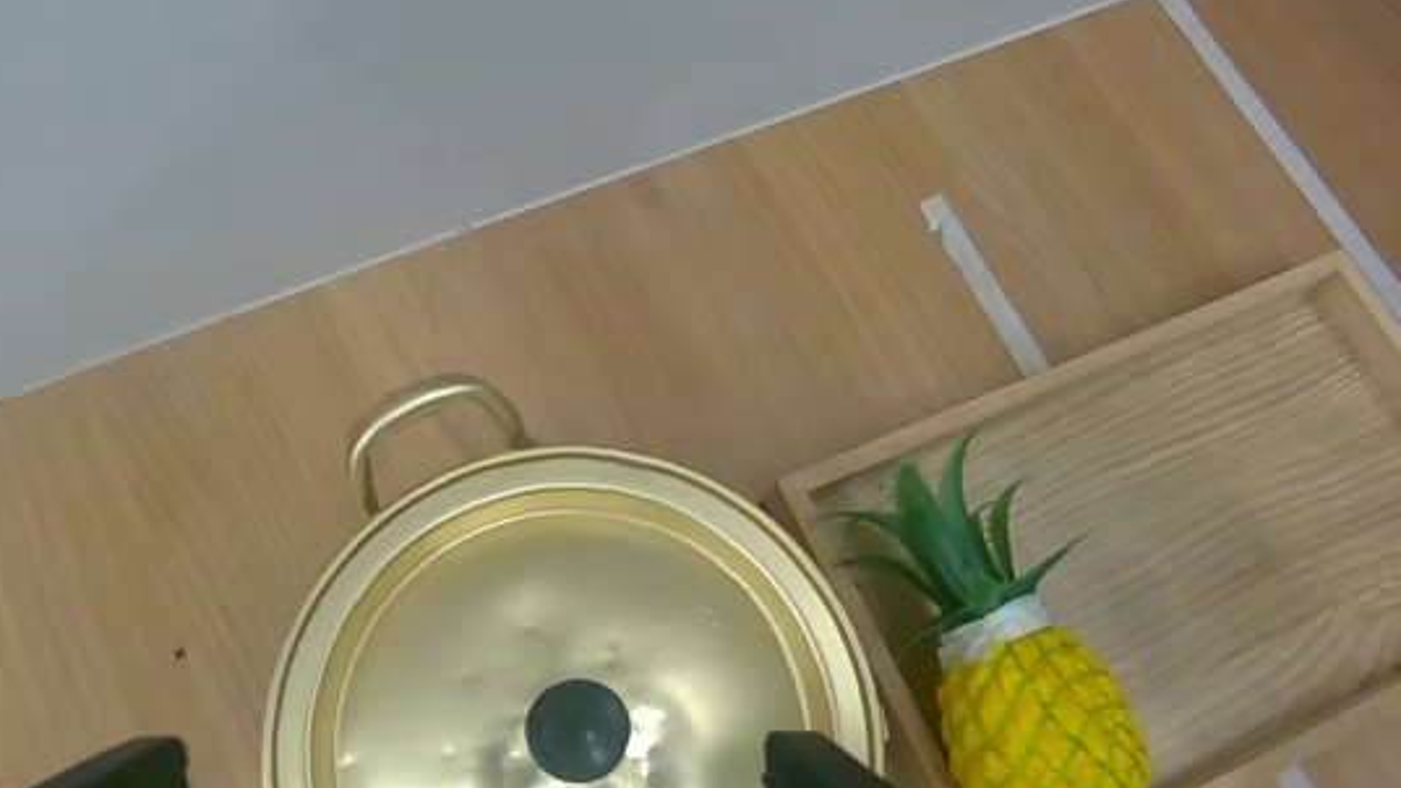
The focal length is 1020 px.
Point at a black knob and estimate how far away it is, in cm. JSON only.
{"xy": [580, 718], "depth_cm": 25.7}
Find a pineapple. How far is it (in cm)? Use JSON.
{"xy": [1044, 742], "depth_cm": 29.9}
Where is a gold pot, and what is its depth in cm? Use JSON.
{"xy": [541, 671], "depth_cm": 28.7}
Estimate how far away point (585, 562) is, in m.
0.30
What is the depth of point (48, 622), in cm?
35.5
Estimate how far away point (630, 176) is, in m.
0.42
